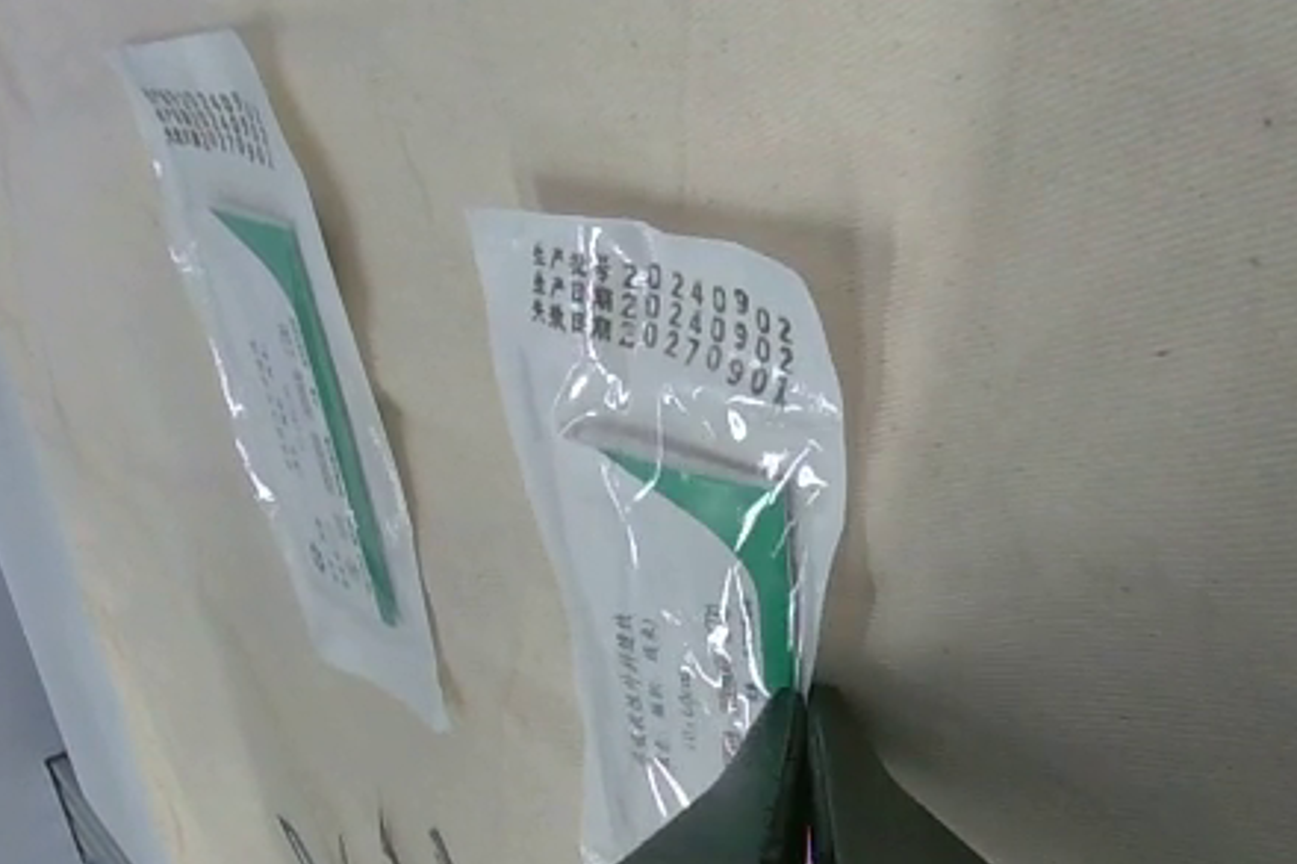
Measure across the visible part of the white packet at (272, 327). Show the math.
Physical span ≈ 13.1 cm
Edge pixels: (181, 39), (388, 691)
Apparent span = √((388 − 181)² + (691 − 39)²) = 684 px
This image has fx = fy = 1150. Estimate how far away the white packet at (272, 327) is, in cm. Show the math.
Distance = focal length × physical span / apparent span = 1150 × 13.1 / 684 = 22.0 cm
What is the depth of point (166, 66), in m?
0.208
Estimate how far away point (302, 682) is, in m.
0.289
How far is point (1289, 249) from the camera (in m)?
0.085
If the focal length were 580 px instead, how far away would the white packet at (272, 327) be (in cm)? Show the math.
Distance = focal length × physical span / apparent span = 580 × 13.1 / 684 = 11.1 cm
